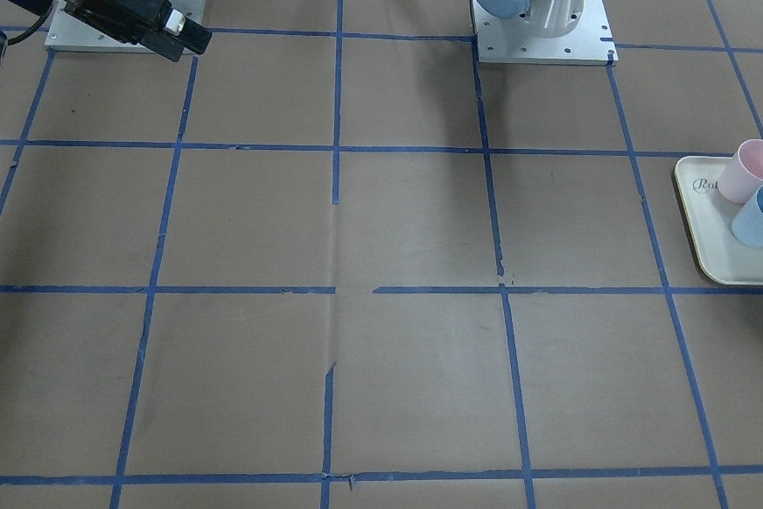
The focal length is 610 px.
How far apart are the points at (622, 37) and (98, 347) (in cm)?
100.4
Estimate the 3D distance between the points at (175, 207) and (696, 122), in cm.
86.4
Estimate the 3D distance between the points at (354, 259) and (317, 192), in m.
0.128
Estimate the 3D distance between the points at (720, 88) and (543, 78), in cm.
31.6
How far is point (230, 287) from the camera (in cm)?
84.7
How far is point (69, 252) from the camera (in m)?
0.863
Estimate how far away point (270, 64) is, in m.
1.046
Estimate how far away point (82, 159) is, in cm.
93.9
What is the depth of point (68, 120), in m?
0.977
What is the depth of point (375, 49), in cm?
108.3
